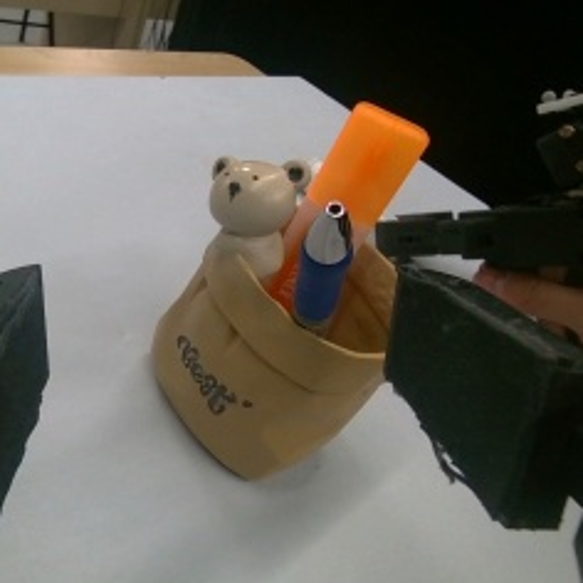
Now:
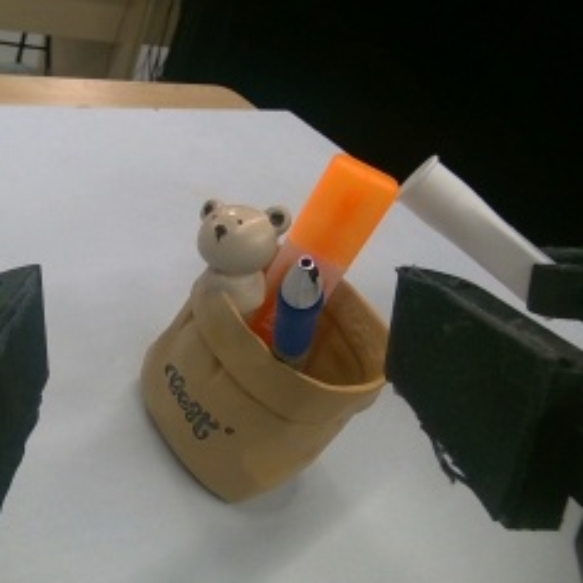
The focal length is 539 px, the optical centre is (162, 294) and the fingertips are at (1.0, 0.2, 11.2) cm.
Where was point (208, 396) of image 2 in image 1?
[224, 368]
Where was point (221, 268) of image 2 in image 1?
[235, 229]
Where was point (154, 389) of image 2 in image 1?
[166, 362]
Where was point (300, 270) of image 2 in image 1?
[328, 219]
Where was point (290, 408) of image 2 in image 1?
[312, 378]
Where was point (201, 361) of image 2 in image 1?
[216, 331]
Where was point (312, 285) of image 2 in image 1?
[340, 237]
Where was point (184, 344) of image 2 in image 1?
[197, 313]
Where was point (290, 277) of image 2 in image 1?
[314, 231]
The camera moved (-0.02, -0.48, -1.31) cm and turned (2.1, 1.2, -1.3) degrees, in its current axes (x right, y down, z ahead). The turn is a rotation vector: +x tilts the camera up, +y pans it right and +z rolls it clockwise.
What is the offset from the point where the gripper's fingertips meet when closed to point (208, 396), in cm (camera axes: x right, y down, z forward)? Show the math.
Same point in image 1: (224, 368)
Lens distortion: small
Corrected for the turn = (224, 368) rotated by (-2.1, -1.2, 1.3) degrees = (211, 389)
Shift in y = 389 - 396 = -7 px, too small to triangulate
Depth ~ 19.4 cm
Right of the camera = (x - centre x) * depth / focal length = (208 - 162) * 19.4 / 539 = 1.7 cm
Down from the camera = (y - centre y) * depth / focal length = (396 - 294) * 19.4 / 539 = 3.7 cm
Offset = (right, down, depth) - fingertips = (1.7, 3.7, 19.4) - (1.0, 0.2, 11.2) = (0.7, 3.5, 8.2) cm
Between the fingers? no
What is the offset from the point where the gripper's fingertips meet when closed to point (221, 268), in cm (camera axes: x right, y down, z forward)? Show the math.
Same point in image 1: (235, 229)
Lens distortion: small
Corrected for the turn = (235, 229) rotated by (-2.1, -1.2, 1.3) degrees = (225, 251)
Shift in y = 251 - 268 = -17 px
Pixels from centre = 251 - 294 = -43 px
Depth = (focal length * move down - pixels from centre * move ahead) / shift = (539 * (-0.48) - (-43) * (-1.31)) / (-17) = (-258.72 - 56.33) / (-17) = -315.05 / (-17) = 18.5 cm
Right of the camera = (x - centre x) * depth / focal length = (221 - 162) * 18.5 / 539 = 2.0 cm
Down from the camera = (y - centre y) * depth / focal length = (268 - 294) * 18.5 / 539 = -0.9 cm
Offset = (right, down, depth) - fingertips = (2.0, -0.9, 18.5) - (1.0, 0.2, 11.2) = (1.0, -1.1, 7.3) cm
Between the fingers? no
